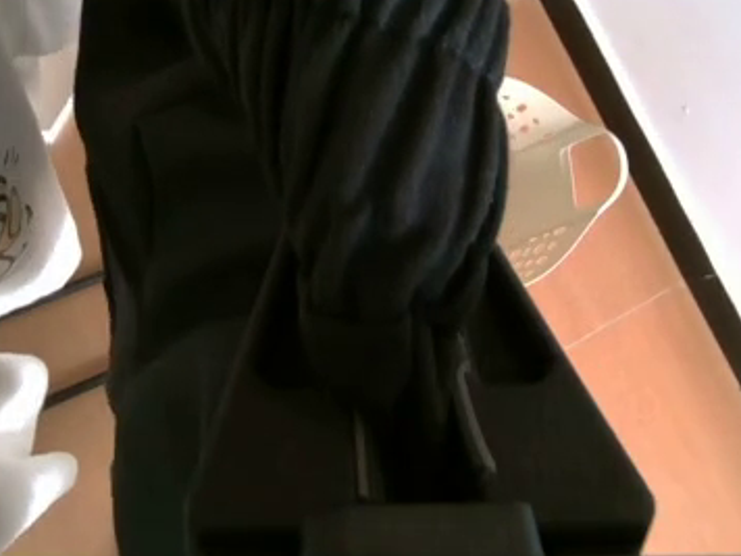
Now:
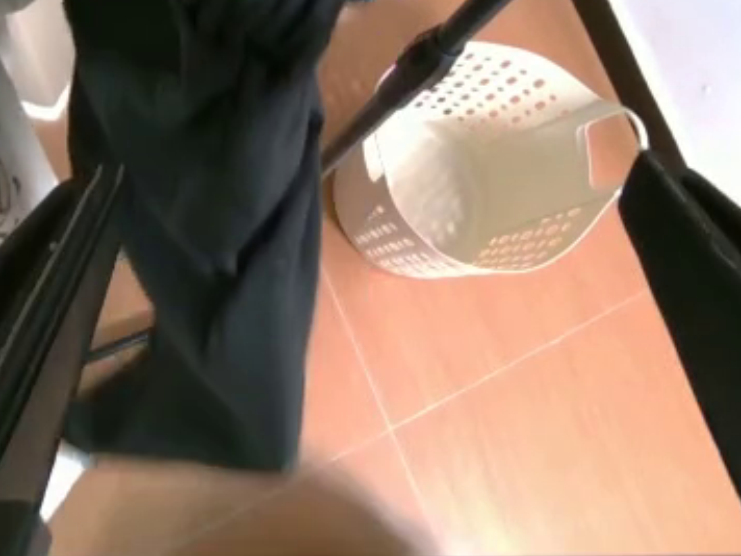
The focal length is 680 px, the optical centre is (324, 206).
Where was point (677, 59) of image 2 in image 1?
[656, 81]
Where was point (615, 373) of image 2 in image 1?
[608, 389]
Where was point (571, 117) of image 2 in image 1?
[553, 140]
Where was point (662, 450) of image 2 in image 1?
[658, 465]
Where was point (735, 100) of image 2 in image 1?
[713, 120]
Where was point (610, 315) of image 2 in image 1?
[602, 332]
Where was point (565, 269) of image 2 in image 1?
[555, 288]
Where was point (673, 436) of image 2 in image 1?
[668, 450]
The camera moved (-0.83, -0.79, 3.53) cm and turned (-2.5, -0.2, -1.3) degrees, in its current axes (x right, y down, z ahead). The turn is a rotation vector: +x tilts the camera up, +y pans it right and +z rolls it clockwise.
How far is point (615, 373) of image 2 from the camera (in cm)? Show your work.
Match in image 1: (608, 389)
Lens distortion: small
Without the rotation = (608, 389) rotated by (2.5, 0.2, 1.3) degrees = (604, 364)
Parallax in x = 604 - 615 = -11 px
Pixels from centre = 604 - 324 = 280 px
Depth = (focal length * move right - pixels from centre * move ahead) / parallax = (680 * (-0.83) - 280 * 3.53) / (-11) = (-564.4 - 988.4) / (-11) = -1552.8 / (-11) = 141.2 cm
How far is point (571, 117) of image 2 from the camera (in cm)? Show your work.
Match in image 1: (553, 140)
Lens distortion: small
Without the rotation = (553, 140) rotated by (2.5, 0.2, 1.3) degrees = (559, 115)
Parallax in x = 559 - 571 = -12 px
Pixels from centre = 559 - 324 = 235 px
Depth = (focal length * move right - pixels from centre * move ahead) / parallax = (680 * (-0.83) - 235 * 3.53) / (-12) = (-564.4 - 829.55) / (-12) = -1393.95 / (-12) = 116.2 cm
